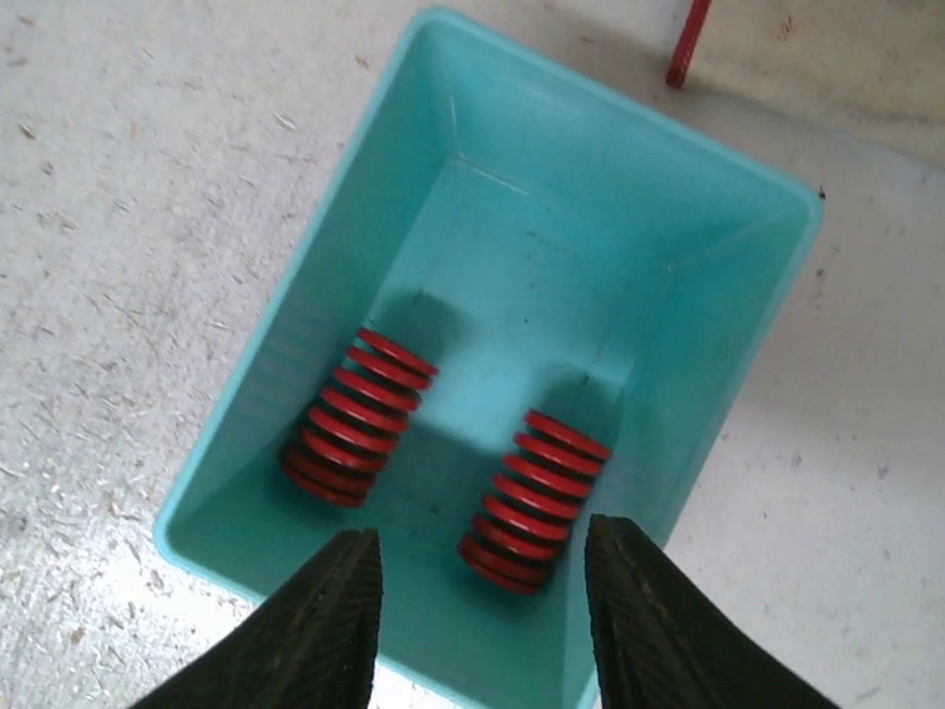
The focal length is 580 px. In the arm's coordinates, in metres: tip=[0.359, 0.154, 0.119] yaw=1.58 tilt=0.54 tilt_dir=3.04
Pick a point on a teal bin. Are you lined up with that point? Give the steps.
Teal bin: at (443, 163)
Going straight down, the gripper lands at: (459, 468)
Gap right in the picture ≈ -0.005 m
Gap up in the picture ≈ 0.106 m
Picture right, in the arm's axes = (cos(yaw), sin(yaw)) = (cos(1.58), sin(1.58)) = (-0.009, 1.000)
Picture up, in the arm's axes = (-sin(yaw), cos(yaw)) = (-1.000, -0.009)
Move = gap right × picture right + gap up × picture up = -0.005 × (-0.009, 1.000) + 0.106 × (-1.000, -0.009) = (-0.106, -0.006) m
Target = tip + move = (0.359, 0.154) + (-0.106, -0.006) = (0.253, 0.148) m
Length of the move = √((-0.106)² + (-0.006)²) = 0.106 m
Lined up (within 0.02 m)? 0.106 ≥ 0.02, so no
